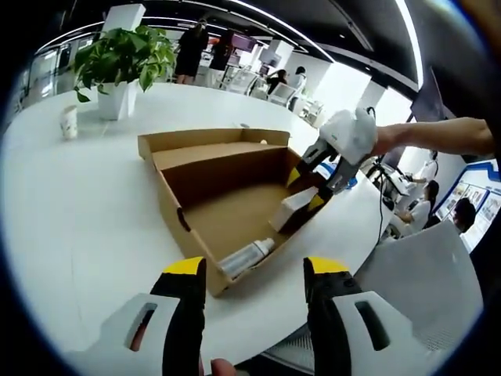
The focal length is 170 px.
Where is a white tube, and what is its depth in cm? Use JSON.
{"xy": [246, 256], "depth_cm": 20.6}
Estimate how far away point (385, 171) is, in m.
0.793
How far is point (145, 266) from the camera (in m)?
0.163
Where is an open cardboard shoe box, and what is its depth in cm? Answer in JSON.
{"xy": [205, 174], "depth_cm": 24.4}
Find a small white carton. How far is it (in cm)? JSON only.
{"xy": [293, 207], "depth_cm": 25.9}
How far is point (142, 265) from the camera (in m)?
0.162
